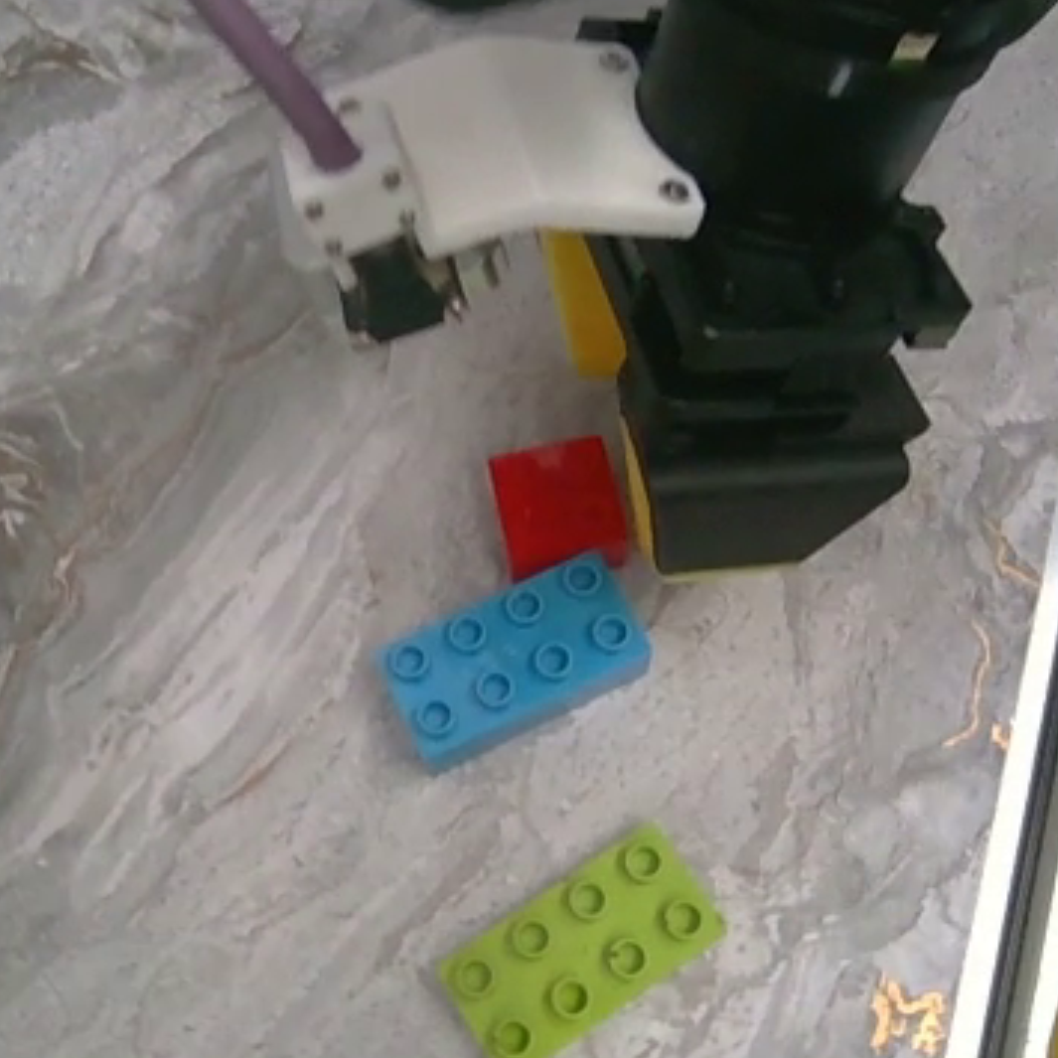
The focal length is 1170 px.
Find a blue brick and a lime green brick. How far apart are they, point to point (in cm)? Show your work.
Blue brick: pixel (520, 657), depth ≈ 29.5 cm
Lime green brick: pixel (582, 952), depth ≈ 27.6 cm
Gap across the image ≈ 7.0 cm
Depth gap = 29.5 − 27.6 = 1.9 cm
Total distance = √(gap across the image² + depth gap²) = √(7.0² + 1.9²) = 7.3 cm
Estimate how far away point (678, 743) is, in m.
0.301
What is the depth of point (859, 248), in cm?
22.8
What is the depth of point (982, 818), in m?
0.288
